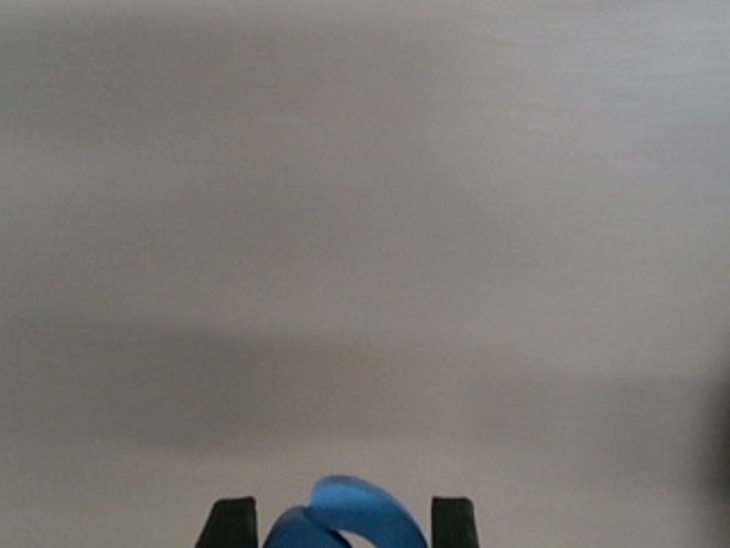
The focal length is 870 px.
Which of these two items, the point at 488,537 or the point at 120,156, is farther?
the point at 488,537

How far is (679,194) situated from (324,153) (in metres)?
0.095

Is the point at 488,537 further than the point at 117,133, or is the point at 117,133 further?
the point at 488,537

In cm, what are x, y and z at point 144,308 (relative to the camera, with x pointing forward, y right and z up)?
(24.1, -6.0, -0.9)

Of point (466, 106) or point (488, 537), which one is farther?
point (488, 537)

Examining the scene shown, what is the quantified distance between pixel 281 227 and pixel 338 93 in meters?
0.039

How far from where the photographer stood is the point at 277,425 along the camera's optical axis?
24.7 centimetres

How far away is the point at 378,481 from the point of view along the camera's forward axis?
0.250 meters

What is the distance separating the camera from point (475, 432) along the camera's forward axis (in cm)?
24.6

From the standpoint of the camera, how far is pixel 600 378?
0.240m

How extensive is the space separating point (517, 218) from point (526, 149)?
0.019 m

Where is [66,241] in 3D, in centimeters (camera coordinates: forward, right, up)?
(23.7, -8.0, 0.9)

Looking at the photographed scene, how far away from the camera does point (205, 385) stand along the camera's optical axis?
24.5cm

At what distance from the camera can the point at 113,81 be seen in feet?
0.745

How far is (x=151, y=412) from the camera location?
248mm

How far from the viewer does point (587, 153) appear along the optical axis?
0.744 feet

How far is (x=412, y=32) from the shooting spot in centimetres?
22.2

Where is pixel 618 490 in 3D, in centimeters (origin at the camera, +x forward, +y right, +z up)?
(24.8, 7.2, -6.2)

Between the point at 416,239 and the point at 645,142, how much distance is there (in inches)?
2.59

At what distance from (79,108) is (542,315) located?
0.135 meters

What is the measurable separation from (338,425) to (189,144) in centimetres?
8.7
